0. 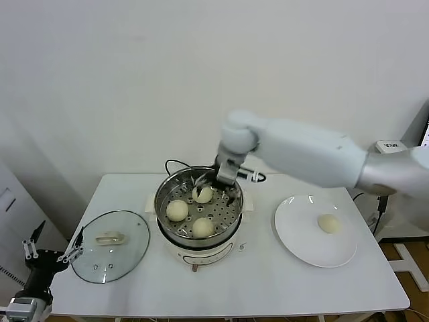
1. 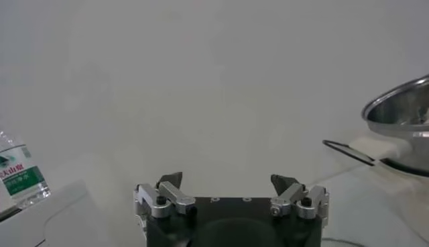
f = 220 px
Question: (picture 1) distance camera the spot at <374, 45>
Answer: 0.583 metres

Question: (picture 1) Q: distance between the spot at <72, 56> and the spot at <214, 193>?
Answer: 0.602 metres

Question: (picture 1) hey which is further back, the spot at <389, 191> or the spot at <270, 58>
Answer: the spot at <270, 58>

